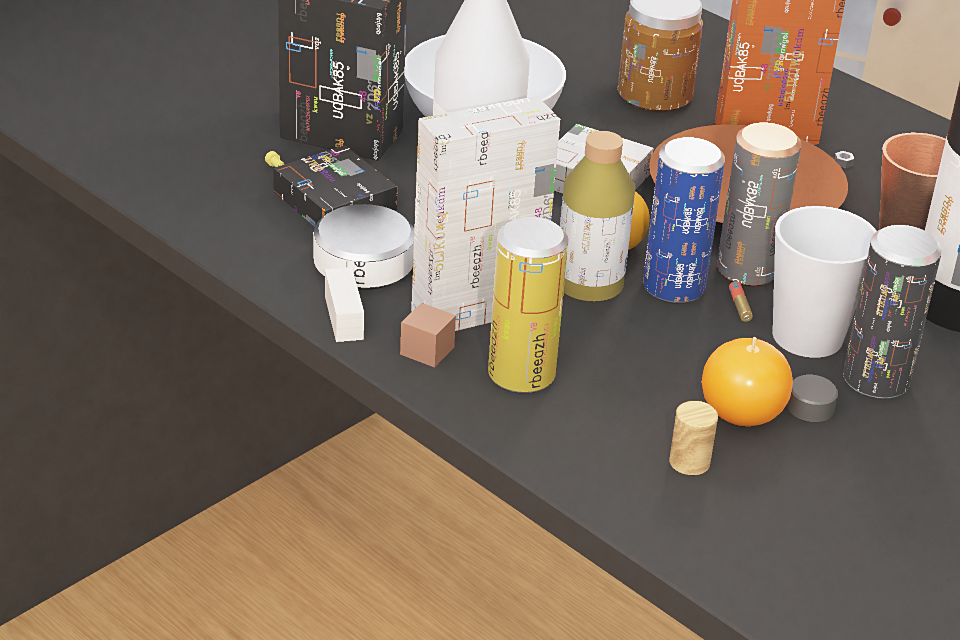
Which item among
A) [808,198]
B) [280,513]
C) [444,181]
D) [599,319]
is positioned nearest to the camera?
[444,181]

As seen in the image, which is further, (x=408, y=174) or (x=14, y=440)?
(x=14, y=440)

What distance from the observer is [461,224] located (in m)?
1.433

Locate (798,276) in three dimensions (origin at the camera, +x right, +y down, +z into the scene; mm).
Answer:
(249, -34, 1443)

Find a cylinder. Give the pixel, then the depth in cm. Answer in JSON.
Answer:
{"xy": [812, 398], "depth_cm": 141.5}

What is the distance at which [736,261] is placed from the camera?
61.21 inches

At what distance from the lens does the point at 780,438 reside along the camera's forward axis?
1.405 meters

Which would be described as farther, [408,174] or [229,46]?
[229,46]

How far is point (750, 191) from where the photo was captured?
4.963ft

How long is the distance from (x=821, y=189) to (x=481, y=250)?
0.386m

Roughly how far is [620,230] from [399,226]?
18.8 cm

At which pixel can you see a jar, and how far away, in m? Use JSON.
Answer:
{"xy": [660, 53], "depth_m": 1.761}

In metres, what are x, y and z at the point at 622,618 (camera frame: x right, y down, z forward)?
(0.187, 0.393, 2.429)

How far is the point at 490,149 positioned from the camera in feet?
4.608

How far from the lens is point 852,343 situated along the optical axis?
1.442 m

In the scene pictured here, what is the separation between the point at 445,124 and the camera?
1.401 meters

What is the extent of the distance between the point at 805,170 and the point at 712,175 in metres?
0.266

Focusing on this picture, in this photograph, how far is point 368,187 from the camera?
1.615 m

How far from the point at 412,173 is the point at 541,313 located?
34.7 centimetres
